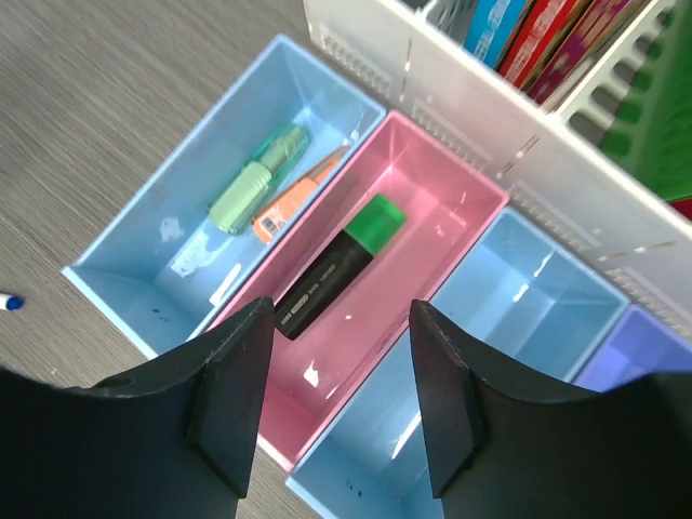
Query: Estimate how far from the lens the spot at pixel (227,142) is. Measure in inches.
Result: 9.7
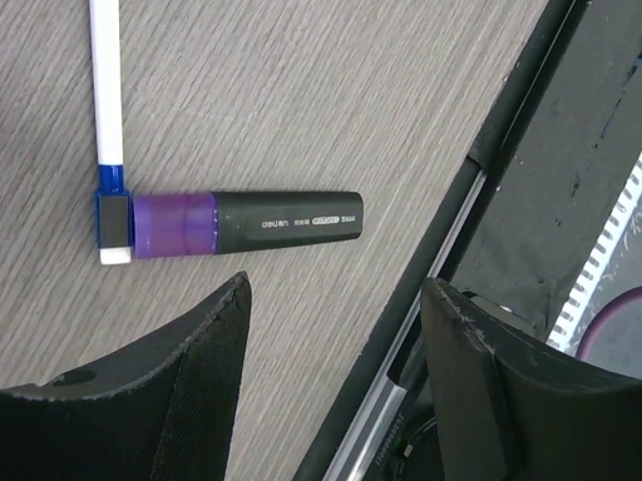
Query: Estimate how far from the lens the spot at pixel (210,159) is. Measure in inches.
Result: 8.6
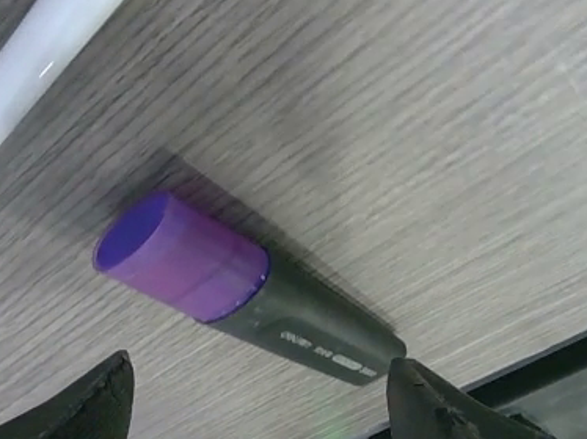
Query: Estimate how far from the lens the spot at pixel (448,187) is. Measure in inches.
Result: 6.1
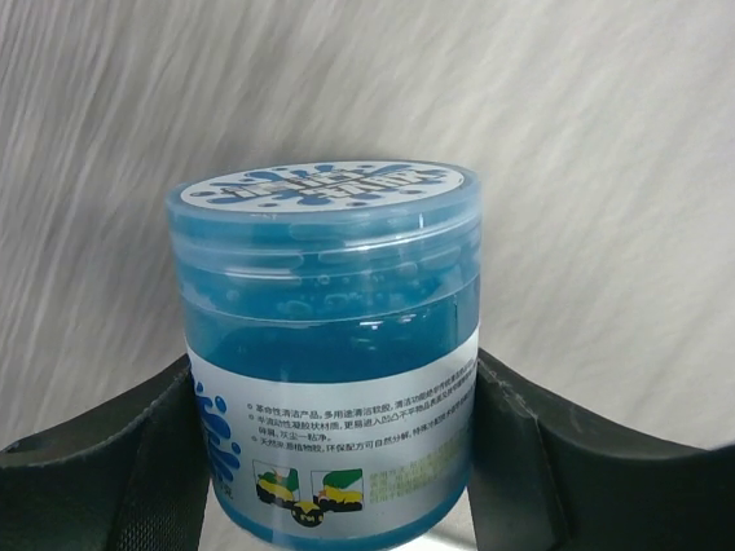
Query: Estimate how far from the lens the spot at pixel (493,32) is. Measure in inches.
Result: 5.5
